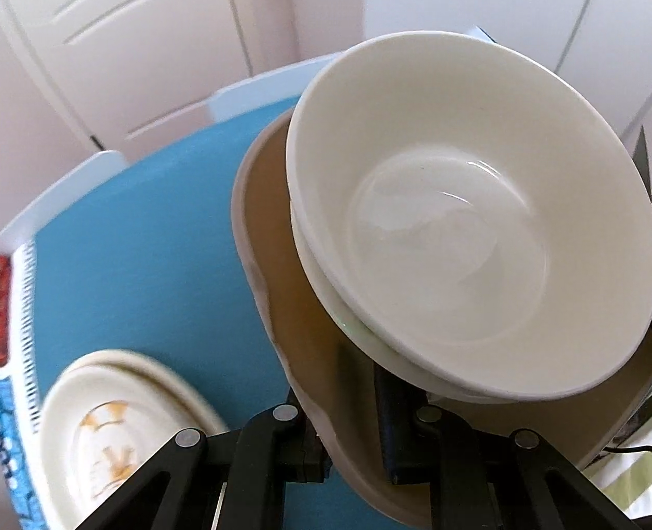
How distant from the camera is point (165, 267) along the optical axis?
247mm

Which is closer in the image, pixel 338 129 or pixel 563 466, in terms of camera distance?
pixel 563 466

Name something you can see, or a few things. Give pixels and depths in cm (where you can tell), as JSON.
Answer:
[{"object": "tan tray", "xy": [275, 245]}, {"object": "cream plate", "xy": [114, 447]}, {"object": "blue-covered table", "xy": [151, 265], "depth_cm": 24.8}]

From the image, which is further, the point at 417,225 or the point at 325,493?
the point at 325,493

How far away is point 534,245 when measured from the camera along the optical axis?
11.5 centimetres

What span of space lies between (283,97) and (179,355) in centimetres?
26.6

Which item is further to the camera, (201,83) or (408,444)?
(201,83)

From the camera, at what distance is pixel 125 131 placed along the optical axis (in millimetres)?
1004

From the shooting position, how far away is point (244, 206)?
98 millimetres

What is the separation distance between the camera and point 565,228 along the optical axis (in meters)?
0.107

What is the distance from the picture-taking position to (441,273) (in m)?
0.117

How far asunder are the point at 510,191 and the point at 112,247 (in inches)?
12.48

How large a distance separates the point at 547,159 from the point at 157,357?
279 mm

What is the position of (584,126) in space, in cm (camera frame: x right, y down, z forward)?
(9.7, -5.5, 8.3)

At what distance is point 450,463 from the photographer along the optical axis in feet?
0.186

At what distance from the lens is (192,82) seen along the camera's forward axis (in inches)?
38.89

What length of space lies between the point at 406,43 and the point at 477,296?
0.098m

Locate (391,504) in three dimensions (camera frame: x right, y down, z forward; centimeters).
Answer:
(1.6, 6.4, 6.6)
